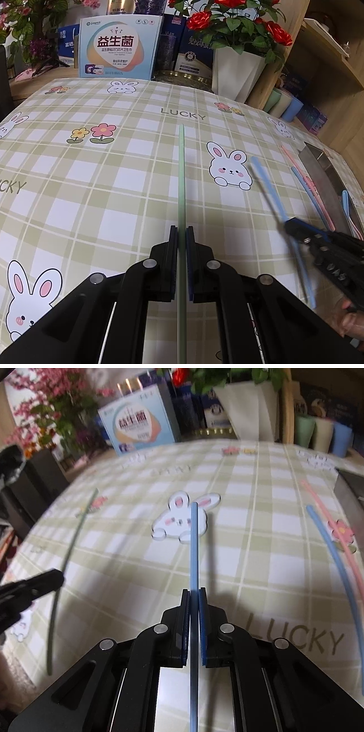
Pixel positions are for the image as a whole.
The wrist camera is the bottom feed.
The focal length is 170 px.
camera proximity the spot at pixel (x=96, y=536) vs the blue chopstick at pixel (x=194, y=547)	The blue chopstick at pixel (x=194, y=547)
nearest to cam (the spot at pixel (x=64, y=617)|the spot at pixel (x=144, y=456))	The spot at pixel (x=64, y=617)
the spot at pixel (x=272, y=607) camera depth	12.2 centimeters
